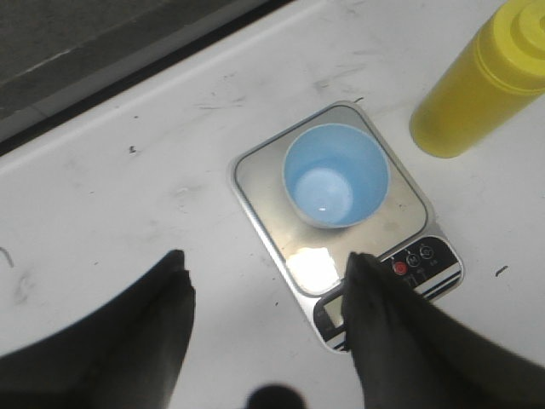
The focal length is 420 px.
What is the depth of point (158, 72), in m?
0.445
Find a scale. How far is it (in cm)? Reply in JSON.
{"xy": [402, 233], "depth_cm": 36.5}
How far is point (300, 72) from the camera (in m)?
0.444
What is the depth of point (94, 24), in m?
0.345
